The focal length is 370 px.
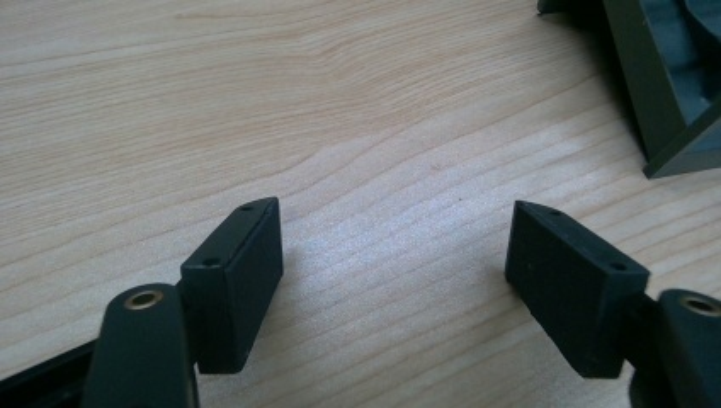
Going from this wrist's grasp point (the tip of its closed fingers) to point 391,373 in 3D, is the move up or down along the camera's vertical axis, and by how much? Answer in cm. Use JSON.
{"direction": "down", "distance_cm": 3.6}

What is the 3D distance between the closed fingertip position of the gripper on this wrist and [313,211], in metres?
0.025

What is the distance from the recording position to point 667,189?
0.408 feet

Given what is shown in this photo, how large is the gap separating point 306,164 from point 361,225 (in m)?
0.030

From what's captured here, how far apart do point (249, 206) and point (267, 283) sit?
0.061 feet

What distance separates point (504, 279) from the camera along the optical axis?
0.109 m

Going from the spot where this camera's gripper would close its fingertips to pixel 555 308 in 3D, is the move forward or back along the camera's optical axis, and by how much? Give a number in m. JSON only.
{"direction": "back", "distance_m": 0.038}

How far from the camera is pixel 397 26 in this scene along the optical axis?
163mm

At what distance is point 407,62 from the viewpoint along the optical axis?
0.498 feet

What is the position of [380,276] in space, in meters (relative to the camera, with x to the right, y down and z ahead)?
(0.006, 0.021, 0.108)

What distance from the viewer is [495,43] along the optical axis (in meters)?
0.159

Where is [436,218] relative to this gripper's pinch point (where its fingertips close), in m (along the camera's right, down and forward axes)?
(0.014, -0.003, 0.004)

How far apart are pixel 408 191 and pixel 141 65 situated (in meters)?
0.119

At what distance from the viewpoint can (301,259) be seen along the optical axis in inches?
4.34

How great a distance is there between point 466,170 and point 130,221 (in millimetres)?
110

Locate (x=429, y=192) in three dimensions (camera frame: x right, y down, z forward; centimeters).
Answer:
(2.3, -0.4, 12.2)

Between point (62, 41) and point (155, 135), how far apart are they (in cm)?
7.1

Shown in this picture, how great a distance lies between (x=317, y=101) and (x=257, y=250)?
81mm

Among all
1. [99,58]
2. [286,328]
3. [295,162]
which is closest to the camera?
[286,328]

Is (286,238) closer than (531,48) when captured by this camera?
Yes

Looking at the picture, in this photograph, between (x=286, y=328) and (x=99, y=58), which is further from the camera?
(x=99, y=58)

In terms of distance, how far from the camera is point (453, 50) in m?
0.156

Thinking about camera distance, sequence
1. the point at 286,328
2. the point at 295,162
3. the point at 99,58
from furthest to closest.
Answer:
the point at 99,58, the point at 295,162, the point at 286,328

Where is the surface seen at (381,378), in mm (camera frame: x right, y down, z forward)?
(5, 45, 95)

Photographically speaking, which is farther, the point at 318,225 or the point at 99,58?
the point at 99,58

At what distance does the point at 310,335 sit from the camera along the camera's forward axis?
0.327 ft

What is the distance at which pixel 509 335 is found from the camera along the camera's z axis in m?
0.101
